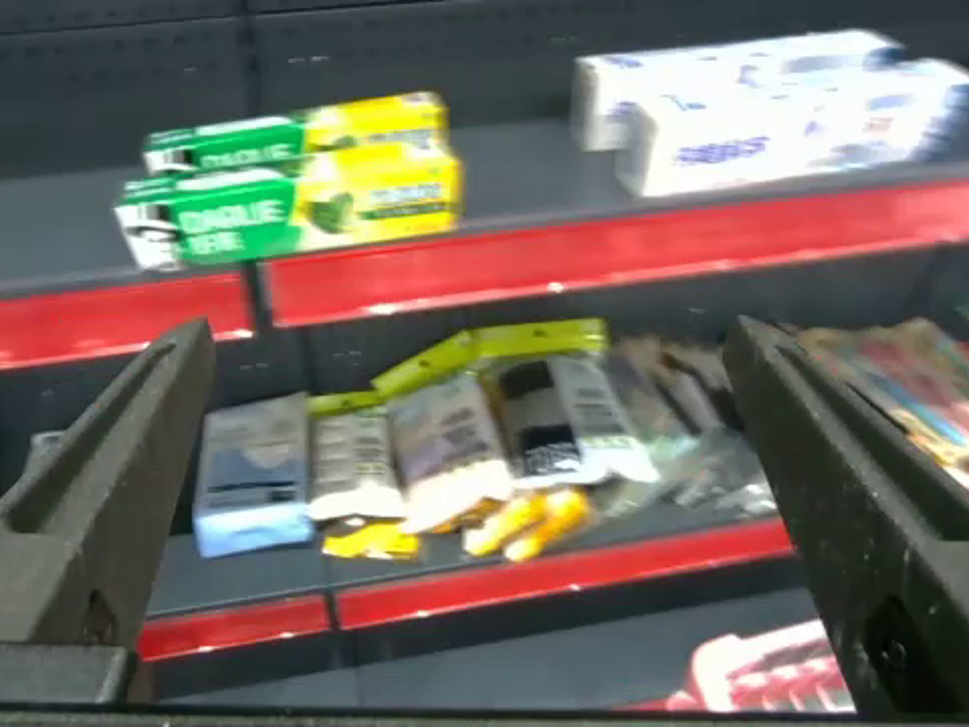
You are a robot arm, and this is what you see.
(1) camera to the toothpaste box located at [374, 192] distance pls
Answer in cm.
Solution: 37.2 centimeters
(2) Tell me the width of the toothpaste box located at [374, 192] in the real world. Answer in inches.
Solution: 1.7 inches
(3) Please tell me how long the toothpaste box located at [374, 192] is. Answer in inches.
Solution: 7.4 inches
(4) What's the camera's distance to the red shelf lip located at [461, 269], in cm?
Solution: 40.0 centimeters
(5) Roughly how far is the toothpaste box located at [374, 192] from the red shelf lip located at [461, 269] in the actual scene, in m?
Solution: 0.069 meters
